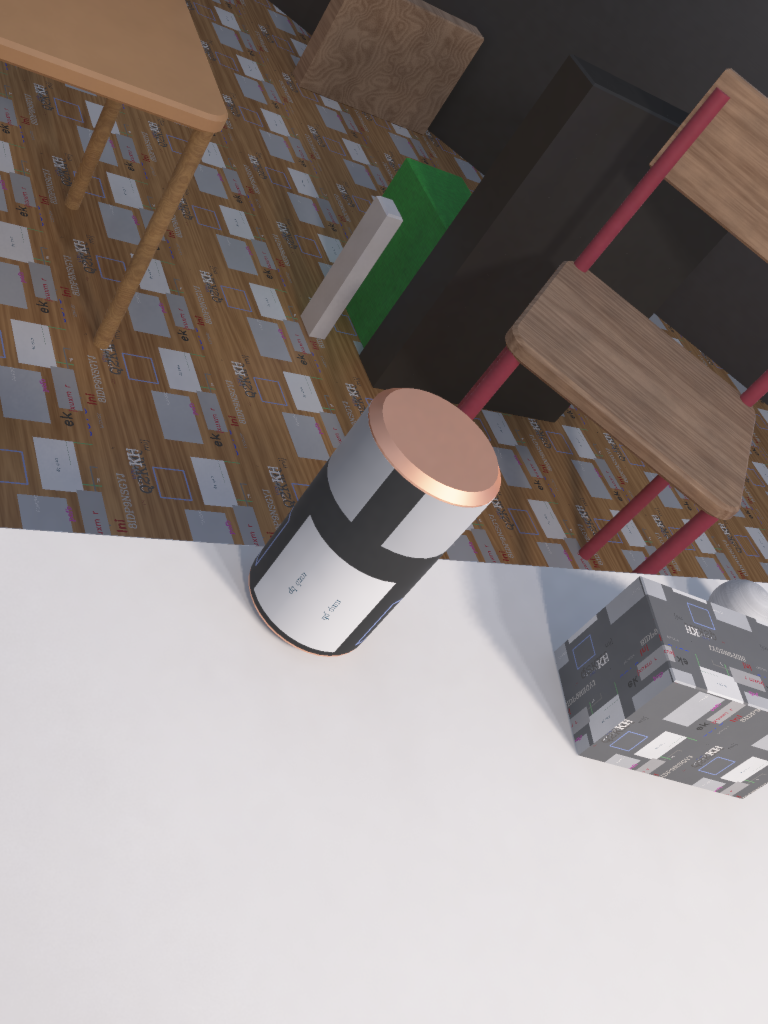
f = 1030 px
farther from lens, the can at (373,521) or the box at (671,689) = The box
farther from lens, the surface at (462,246) or the surface at (349,856) = The surface at (462,246)
farther from lens, the surface at (455,628) or the surface at (497,435) = The surface at (497,435)
the surface at (187,268) camera depth = 6.6 feet
the surface at (530,277) camera depth = 6.5 feet
